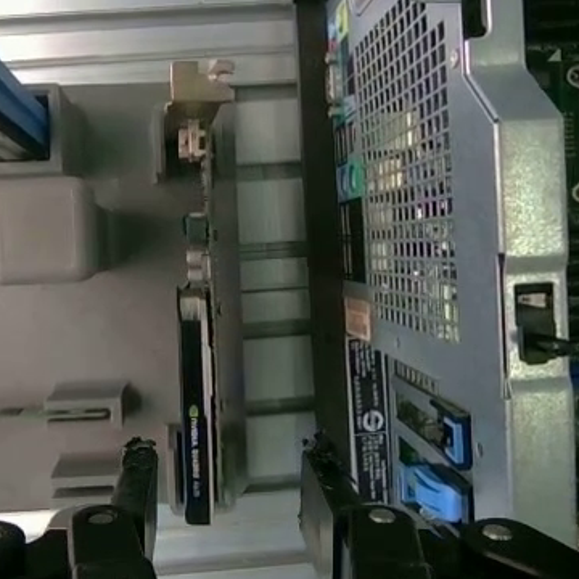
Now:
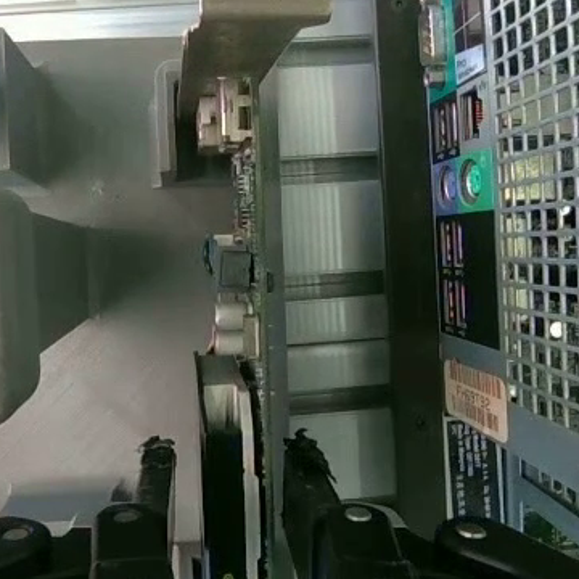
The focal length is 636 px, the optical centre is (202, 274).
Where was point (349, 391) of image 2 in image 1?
[284, 322]
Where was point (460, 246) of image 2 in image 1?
[349, 221]
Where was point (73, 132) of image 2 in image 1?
[98, 146]
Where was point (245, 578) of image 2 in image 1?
[203, 406]
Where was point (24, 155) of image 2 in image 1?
[68, 161]
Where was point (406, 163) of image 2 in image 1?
[318, 167]
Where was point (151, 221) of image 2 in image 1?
[150, 205]
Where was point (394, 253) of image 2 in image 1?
[311, 226]
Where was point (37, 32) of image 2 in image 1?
[73, 78]
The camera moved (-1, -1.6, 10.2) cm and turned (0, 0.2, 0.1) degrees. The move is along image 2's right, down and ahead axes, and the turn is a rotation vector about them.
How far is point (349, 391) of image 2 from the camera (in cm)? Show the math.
Match in image 1: (284, 322)
Lens distortion: small
With the camera's turn undone = (284, 322) rotated by (0, -0.2, -0.1) degrees = (282, 322)
Parallax in y = 322 - 391 = -69 px
Pixels from centre = 322 - 274 = 48 px
Depth = (focal length * move down - pixels from centre * move ahead) / parallax = (636 * (-1.6) - 48 * 10.2) / (-69) = (-1017.6 - 489.6) / (-69) = -1507.2 / (-69) = 21.8 cm
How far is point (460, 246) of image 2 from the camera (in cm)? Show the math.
Match in image 1: (349, 221)
Lens distortion: small
With the camera's turn undone = (349, 221) rotated by (0, -0.2, -0.1) degrees = (347, 221)
Parallax in x = 347 - 460 = -113 px
Pixels from centre = 347 - 202 = 145 px
Depth = (focal length * move right - pixels from centre * move ahead) / parallax = (636 * (-1) - 145 * 10.2) / (-113) = (-636 - 1479) / (-113) = -2115 / (-113) = 18.7 cm
